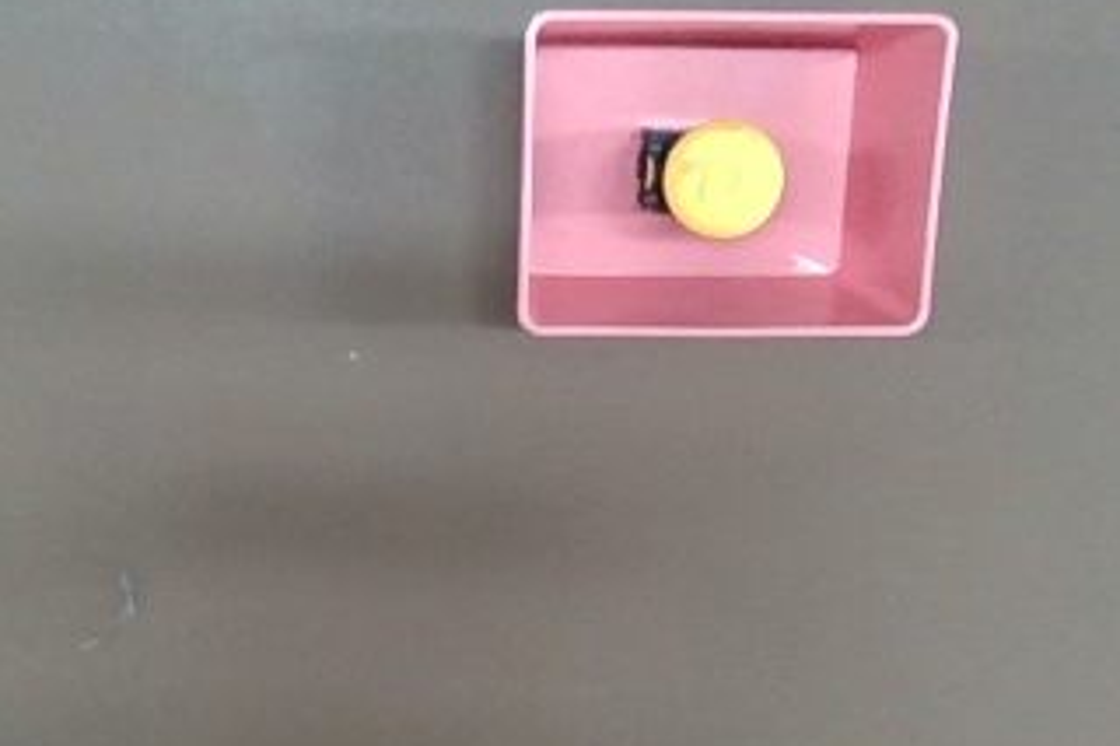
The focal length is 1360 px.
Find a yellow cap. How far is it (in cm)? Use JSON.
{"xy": [722, 169], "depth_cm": 44.7}
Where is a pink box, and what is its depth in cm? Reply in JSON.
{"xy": [848, 92], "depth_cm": 52.0}
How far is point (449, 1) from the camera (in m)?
0.509
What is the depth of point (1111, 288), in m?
0.544
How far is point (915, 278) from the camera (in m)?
0.476
